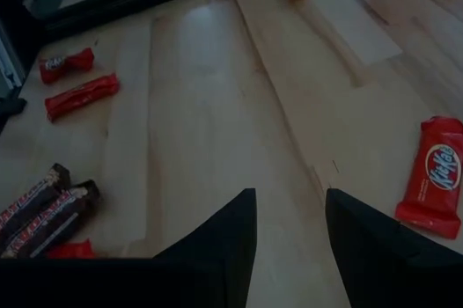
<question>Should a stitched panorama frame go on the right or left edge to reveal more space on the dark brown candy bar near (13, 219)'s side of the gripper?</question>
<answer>Left.</answer>
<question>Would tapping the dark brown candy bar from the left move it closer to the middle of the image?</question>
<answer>Yes.</answer>
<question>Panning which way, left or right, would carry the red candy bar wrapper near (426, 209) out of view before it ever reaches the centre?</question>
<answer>Left.</answer>
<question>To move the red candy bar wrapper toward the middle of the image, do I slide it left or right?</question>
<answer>Left.</answer>
